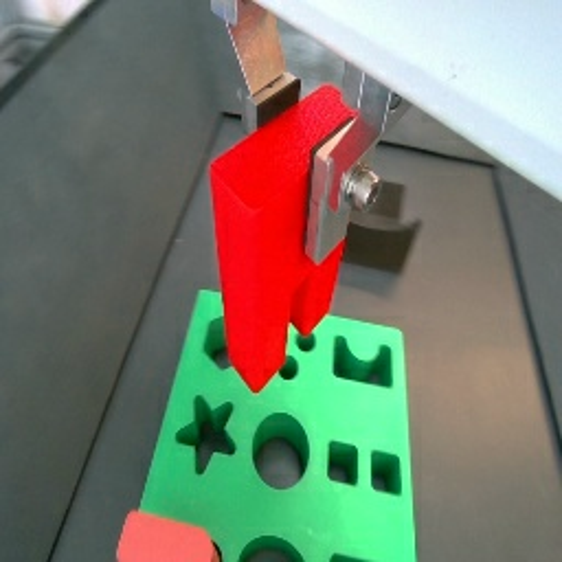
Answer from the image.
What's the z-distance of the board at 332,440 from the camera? 32.0 cm.
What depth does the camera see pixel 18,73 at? 38.0 cm.
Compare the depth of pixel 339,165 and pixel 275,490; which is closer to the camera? Pixel 339,165.
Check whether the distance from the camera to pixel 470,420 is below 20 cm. No.
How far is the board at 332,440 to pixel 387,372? 9.2 cm.
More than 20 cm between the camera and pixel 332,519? Yes.
